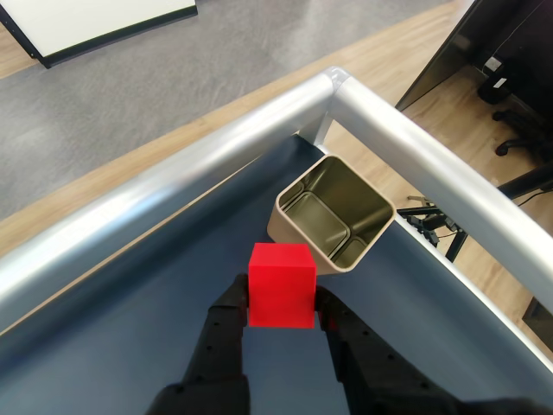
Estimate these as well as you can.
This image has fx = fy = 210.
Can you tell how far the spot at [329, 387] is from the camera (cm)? Maybe 19.2 cm.
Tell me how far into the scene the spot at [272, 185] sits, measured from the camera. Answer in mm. 217 mm from the camera.
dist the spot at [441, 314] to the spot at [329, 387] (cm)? I'd say 13.0 cm.
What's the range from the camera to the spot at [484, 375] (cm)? 20.2 cm, roughly.
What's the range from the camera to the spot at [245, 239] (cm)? 20.1 cm, roughly.
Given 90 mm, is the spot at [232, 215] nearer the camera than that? No
